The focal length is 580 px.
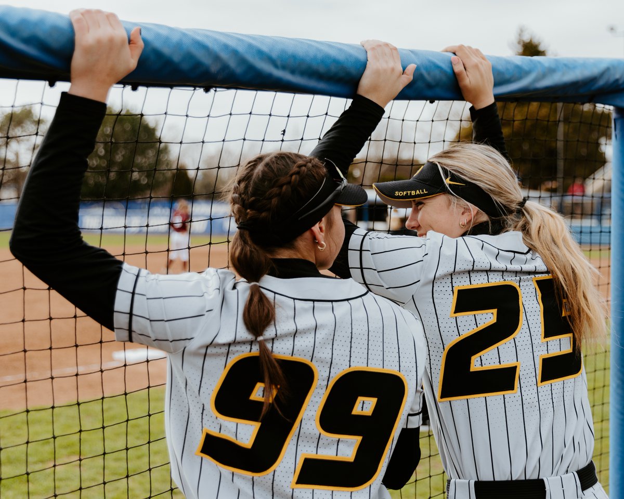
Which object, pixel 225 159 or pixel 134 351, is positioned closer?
pixel 134 351

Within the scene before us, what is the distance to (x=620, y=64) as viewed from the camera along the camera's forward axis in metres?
2.71

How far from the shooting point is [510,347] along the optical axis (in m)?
1.85

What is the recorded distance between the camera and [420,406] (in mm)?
1729

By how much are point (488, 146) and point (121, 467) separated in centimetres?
376

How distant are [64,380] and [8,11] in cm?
640

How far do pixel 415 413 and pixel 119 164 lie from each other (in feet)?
73.1

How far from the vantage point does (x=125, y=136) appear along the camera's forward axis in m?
23.8

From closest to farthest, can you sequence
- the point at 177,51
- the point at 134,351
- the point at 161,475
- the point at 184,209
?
1. the point at 177,51
2. the point at 161,475
3. the point at 134,351
4. the point at 184,209

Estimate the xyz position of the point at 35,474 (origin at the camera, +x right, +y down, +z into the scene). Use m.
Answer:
(-2.10, 1.70, 4.40)

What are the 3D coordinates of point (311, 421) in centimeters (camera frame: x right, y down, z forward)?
(0, 43, 144)

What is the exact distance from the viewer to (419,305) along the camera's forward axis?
1.83 m

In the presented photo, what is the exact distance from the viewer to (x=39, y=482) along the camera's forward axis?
4.29 meters

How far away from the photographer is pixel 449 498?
1.92 meters

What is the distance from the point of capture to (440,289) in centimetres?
182

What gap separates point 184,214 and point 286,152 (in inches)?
569

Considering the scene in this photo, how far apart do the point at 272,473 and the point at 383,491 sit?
0.40 meters

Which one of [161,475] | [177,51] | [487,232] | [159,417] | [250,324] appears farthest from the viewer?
[159,417]

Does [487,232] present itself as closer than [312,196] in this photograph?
No

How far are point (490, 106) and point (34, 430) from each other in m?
4.80

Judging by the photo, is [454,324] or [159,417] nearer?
[454,324]

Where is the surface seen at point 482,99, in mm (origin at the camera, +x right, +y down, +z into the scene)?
(695, -612, 2375)

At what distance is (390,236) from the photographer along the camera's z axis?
184 cm
